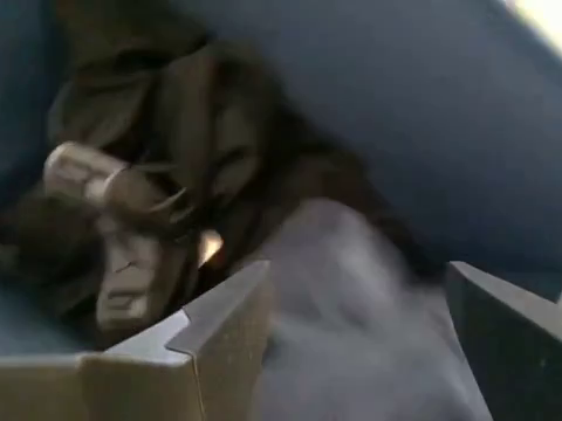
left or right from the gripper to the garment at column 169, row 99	Left.
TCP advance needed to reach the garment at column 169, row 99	12.9cm.
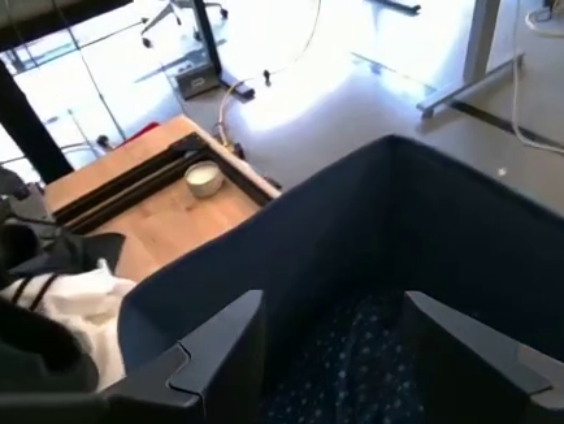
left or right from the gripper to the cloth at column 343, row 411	Right.
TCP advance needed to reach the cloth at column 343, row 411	16.3cm.
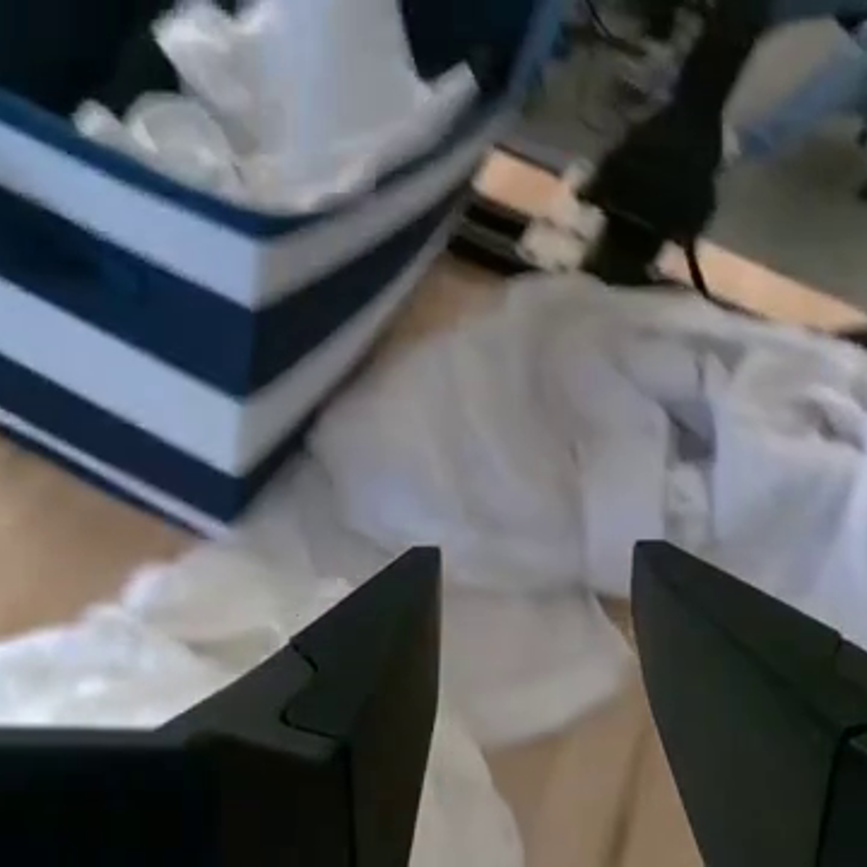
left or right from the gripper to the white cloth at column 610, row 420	Right.
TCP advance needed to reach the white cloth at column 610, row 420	39.8cm.
